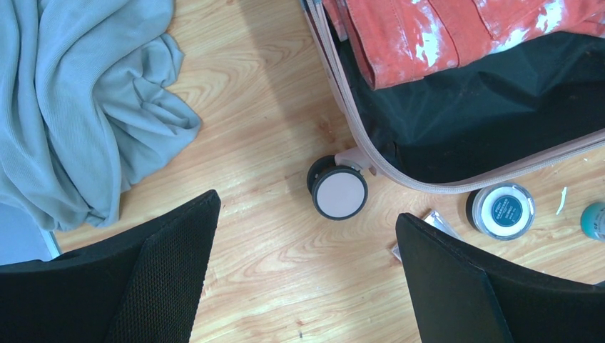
Camera view: the wheel at x=337, y=185 left or right of the gripper?
A: left
B: right
B
Moving forward 73 mm along where it's aimed, does the hand stay short of the wheel at x=337, y=185?
A: No
B: Yes
B
